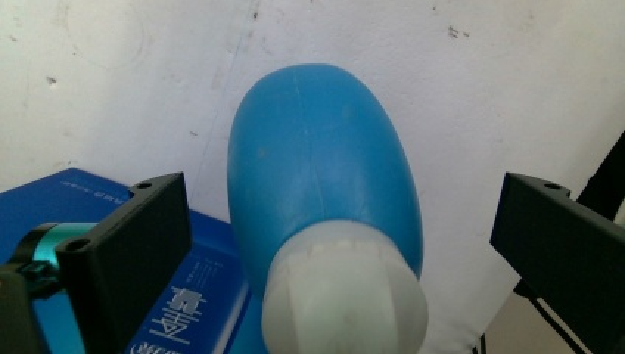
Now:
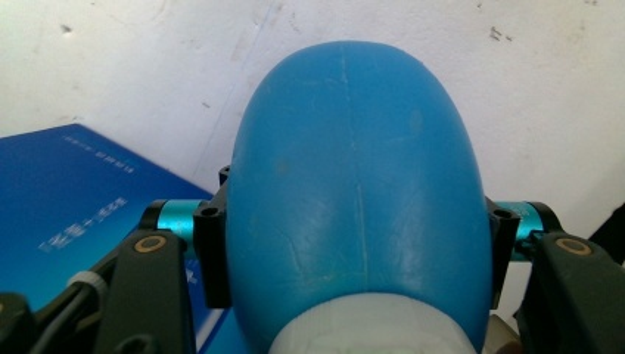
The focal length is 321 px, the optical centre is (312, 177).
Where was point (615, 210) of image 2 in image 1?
[589, 179]
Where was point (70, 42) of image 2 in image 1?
[56, 92]
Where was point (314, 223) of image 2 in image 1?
moved
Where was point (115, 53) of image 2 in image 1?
[101, 97]
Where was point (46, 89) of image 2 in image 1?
[38, 139]
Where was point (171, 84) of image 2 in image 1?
[158, 118]
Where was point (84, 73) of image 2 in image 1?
[73, 119]
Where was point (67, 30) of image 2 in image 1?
[52, 81]
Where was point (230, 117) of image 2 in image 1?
[218, 141]
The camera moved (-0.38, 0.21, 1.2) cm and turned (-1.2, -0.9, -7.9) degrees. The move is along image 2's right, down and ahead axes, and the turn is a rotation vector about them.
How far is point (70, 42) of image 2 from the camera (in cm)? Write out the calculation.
In image 1: (56, 92)
Lens distortion: small
Corrected for the turn = (56, 92) rotated by (1.2, 0.9, 7.9) degrees = (77, 52)
Parallax in y = 52 - 42 = 10 px
Pixels from centre = 52 - 177 = -125 px
Depth = (focal length · move down - pixels from centre · move ahead) / parallax = (321 · 0.21 - (-125) · 1.2) / 10 = (67.41 - (-150)) / 10 = 217.41 / 10 = 21.7 cm
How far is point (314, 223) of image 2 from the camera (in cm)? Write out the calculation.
In image 1: it moved, so can't triangulate
Depth ≈ 6.6 cm
